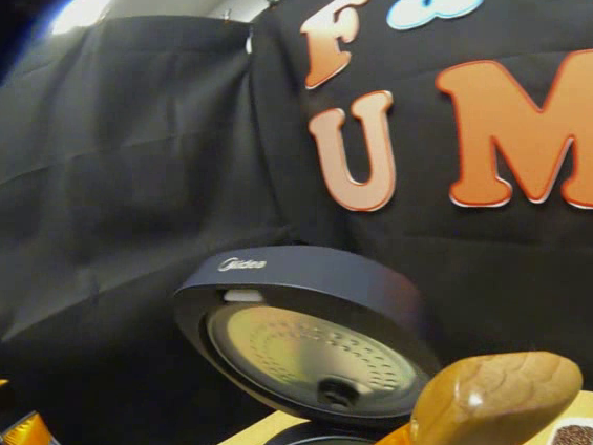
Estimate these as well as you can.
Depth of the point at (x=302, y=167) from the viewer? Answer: 893 mm.
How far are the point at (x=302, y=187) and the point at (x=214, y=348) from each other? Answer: I get 670 mm.
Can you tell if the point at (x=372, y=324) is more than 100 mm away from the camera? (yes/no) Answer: yes
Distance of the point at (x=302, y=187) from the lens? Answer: I'd say 898 mm.
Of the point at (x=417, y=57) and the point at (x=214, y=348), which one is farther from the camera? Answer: That's the point at (x=417, y=57).
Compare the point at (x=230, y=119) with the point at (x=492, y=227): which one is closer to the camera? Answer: The closer one is the point at (x=492, y=227).
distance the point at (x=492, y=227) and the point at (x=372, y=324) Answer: They're about 463 mm apart.
